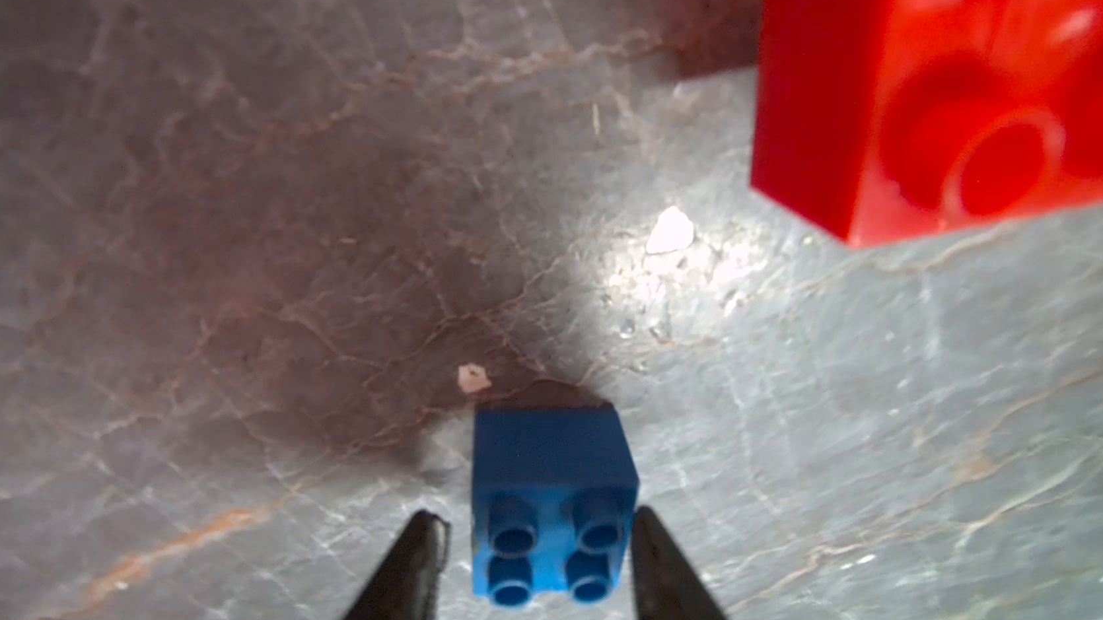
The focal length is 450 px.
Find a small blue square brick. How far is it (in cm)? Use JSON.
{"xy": [552, 473], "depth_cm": 8.4}
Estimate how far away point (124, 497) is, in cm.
9.9
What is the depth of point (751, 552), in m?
0.130
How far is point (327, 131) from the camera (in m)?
0.070
